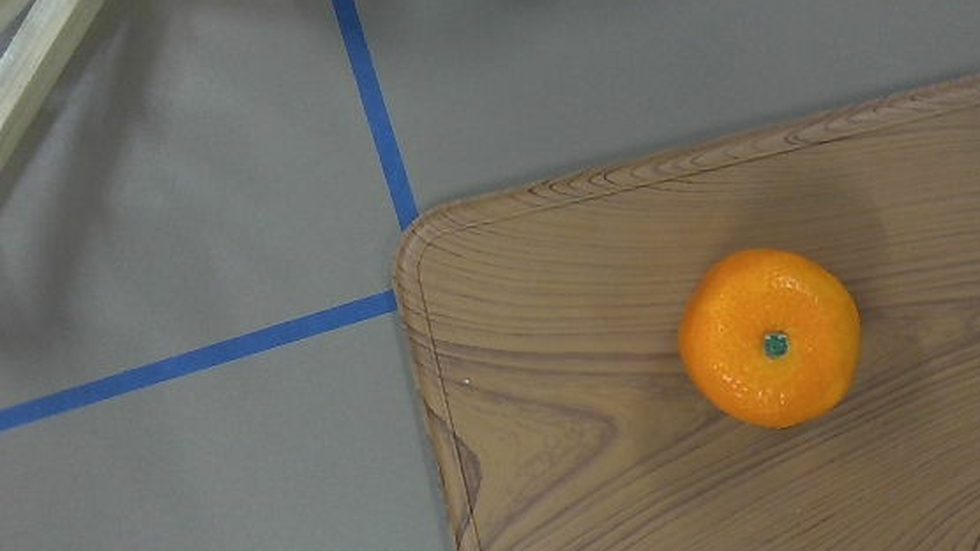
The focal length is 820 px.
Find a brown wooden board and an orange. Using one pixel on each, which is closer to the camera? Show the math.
Brown wooden board: at (629, 521), depth ~ 36.9 cm
Orange: at (770, 324), depth ~ 31.3 cm
Compare the depths: 31.3 < 36.9
Closer: orange
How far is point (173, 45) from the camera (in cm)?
39.9
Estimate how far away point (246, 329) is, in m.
0.395
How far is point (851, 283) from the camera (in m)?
0.361
